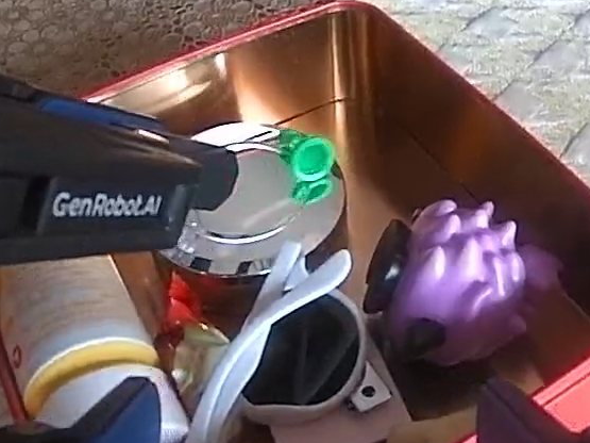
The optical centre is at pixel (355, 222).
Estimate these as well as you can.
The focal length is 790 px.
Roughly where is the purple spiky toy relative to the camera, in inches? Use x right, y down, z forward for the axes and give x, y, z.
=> (1.6, 0.8, 9.1)
